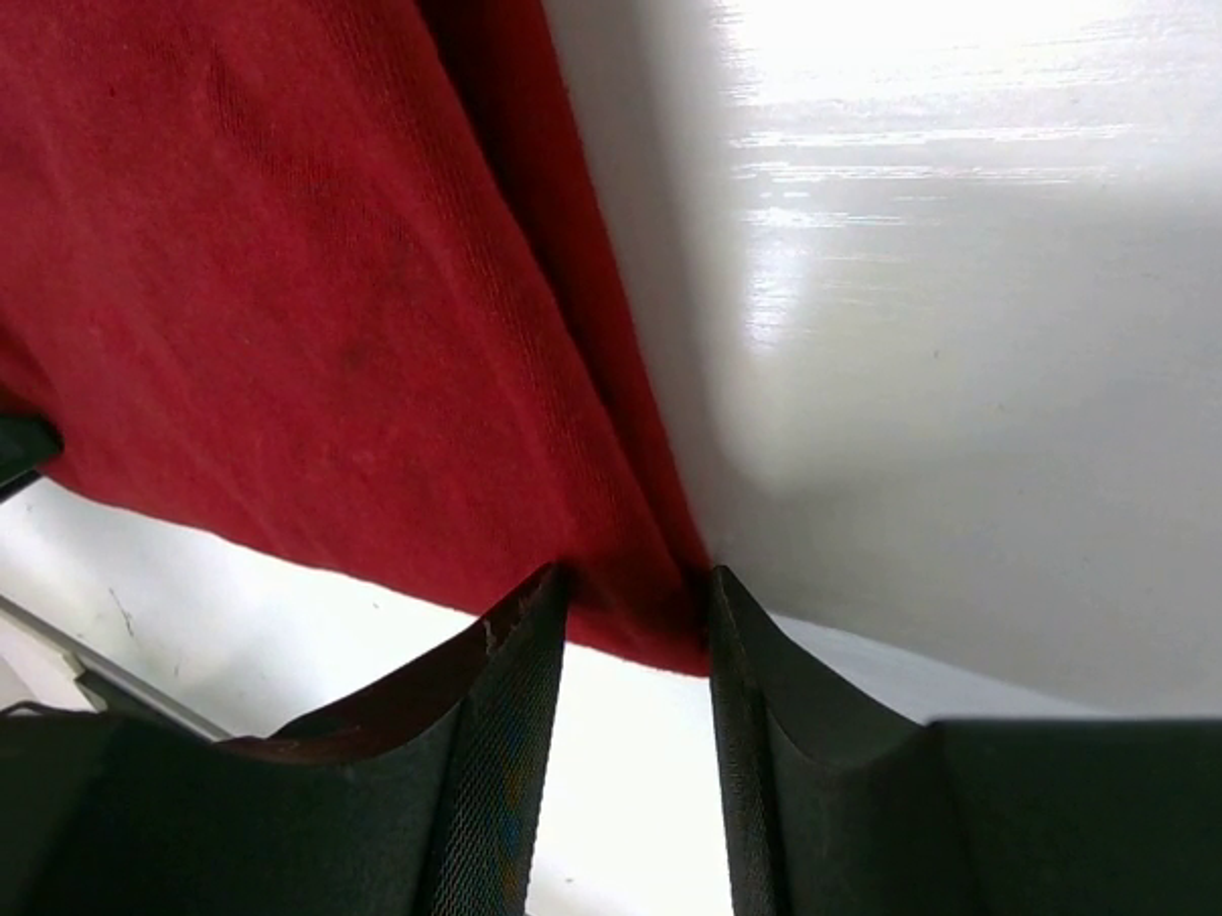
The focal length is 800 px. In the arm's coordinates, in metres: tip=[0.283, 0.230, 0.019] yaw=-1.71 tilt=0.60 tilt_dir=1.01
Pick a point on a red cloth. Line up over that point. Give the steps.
Red cloth: at (264, 264)
Spot straight below the gripper: (635, 582)
Error right in the image ≈ -0.086 m
Error up in the image ≈ 0.045 m
Image right, in the arm's axes = (cos(yaw), sin(yaw)) = (cos(-1.71), sin(-1.71)) = (-0.139, -0.990)
Image up, in the arm's axes = (-sin(yaw), cos(yaw)) = (0.990, -0.139)
Move = error right × image right + error up × image up = -0.086 × (-0.139, -0.990) + 0.045 × (0.990, -0.139) = (0.057, 0.079) m
New position = tip + move = (0.283, 0.230) + (0.057, 0.079) = (0.340, 0.309) m
Length of the move = √(0.057² + 0.079²) = 0.097 m
Lined up to begin with (within 0.02 m)? 0.097 ≥ 0.02, so no
